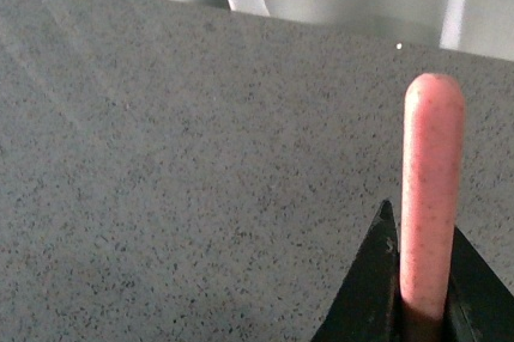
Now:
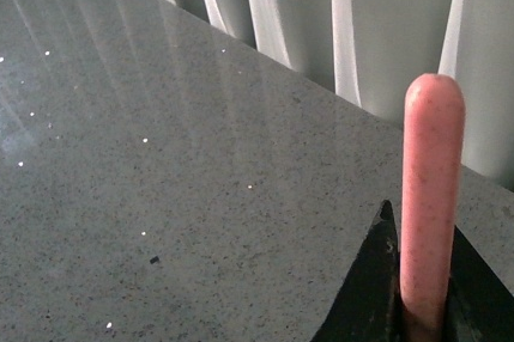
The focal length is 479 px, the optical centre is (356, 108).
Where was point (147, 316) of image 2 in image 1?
out of view
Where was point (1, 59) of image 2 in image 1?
out of view
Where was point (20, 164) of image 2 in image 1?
out of view
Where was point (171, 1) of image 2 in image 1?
out of view
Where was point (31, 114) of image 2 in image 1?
out of view
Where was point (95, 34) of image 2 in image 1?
out of view
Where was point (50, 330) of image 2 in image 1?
out of view
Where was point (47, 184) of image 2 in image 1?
out of view
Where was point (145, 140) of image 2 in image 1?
out of view
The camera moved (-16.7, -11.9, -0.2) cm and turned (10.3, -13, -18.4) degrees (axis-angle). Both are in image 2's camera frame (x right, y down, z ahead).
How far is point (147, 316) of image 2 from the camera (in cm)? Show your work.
In image 1: out of view, so can't triangulate
Depth ≈ 38.8 cm
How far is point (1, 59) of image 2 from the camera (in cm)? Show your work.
In image 1: out of view, so can't triangulate
Depth ≈ 68.6 cm
